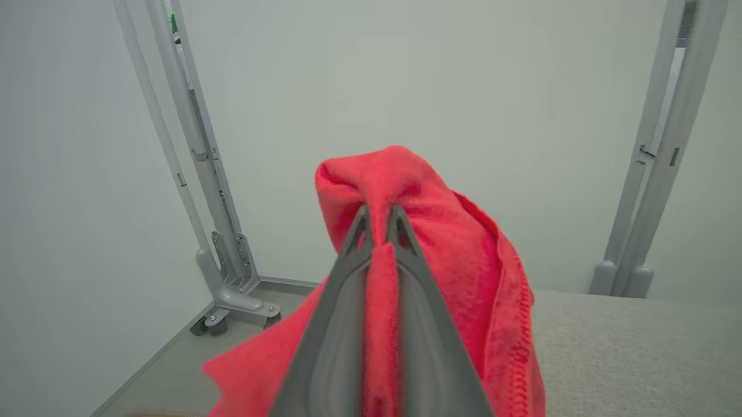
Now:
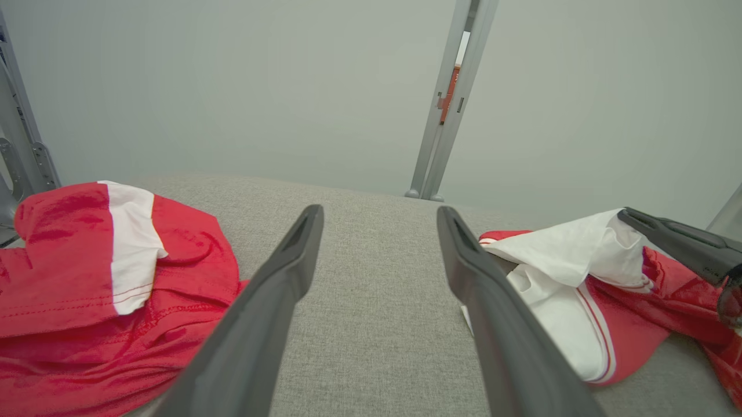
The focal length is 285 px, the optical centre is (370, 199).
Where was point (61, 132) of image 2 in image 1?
[252, 224]
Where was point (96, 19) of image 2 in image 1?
[279, 132]
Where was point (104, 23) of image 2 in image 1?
[285, 134]
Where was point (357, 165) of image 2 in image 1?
[534, 237]
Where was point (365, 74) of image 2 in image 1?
[543, 137]
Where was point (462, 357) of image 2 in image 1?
out of view
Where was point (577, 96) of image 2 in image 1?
out of view
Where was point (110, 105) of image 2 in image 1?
[290, 199]
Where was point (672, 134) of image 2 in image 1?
out of view
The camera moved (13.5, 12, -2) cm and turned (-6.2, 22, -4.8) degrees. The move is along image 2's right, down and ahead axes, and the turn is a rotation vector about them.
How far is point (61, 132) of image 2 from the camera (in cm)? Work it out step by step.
Match in image 1: (252, 224)
Lens distortion: too large to triangulate
Estimated depth: about 69.4 cm
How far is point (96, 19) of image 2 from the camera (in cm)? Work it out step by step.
Match in image 1: (279, 132)
Lens distortion: too large to triangulate
Estimated depth: about 57.7 cm
